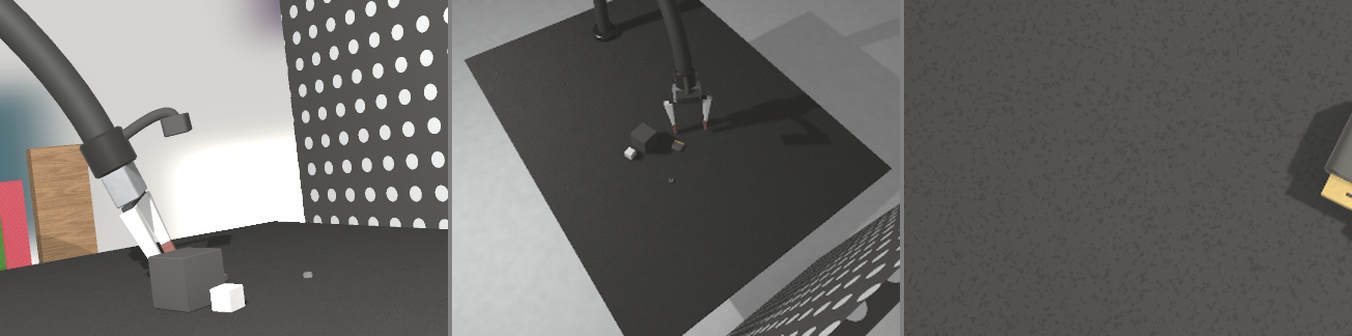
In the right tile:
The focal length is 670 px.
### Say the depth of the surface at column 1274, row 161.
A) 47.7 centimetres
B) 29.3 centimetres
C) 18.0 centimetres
C

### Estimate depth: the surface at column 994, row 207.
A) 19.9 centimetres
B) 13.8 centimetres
A

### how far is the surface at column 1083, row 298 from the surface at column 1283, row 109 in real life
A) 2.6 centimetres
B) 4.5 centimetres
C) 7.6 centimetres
C

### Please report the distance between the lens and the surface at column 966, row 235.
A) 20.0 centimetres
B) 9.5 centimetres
A

